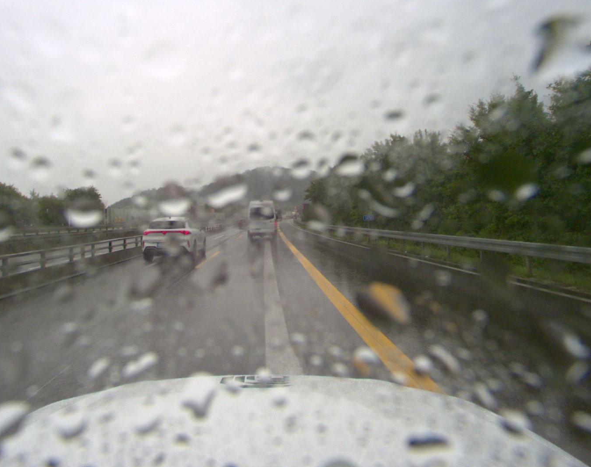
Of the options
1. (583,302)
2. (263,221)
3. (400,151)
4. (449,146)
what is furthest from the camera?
(400,151)

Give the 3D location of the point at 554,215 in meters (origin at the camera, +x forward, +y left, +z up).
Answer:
(15.04, -8.39, 0.60)

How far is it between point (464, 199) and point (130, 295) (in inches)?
758

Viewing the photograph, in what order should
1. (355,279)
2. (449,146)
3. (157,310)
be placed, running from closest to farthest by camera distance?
(157,310)
(449,146)
(355,279)

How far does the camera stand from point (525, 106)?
16334 millimetres

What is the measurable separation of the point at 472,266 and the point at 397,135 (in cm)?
2133

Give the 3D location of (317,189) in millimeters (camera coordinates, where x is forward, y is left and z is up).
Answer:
(73155, -3451, 7467)

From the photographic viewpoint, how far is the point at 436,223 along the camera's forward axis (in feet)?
80.6

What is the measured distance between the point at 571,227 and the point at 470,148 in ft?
22.8

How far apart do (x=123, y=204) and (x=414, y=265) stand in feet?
37.2

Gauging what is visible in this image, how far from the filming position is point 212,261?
1492 cm

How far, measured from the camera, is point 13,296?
8.28 metres

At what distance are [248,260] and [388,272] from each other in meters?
8.72

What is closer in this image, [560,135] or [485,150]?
[560,135]

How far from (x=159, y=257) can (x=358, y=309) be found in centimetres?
868

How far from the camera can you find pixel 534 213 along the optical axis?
16694 millimetres

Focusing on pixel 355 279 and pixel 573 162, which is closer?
pixel 573 162

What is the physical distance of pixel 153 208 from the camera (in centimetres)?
1378

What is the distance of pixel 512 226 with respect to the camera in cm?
1962

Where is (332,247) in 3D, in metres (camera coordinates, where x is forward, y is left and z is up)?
(24.50, -1.94, -0.77)

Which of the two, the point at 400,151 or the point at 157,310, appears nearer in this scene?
the point at 157,310

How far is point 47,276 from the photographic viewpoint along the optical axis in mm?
9606

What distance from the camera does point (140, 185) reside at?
1358cm
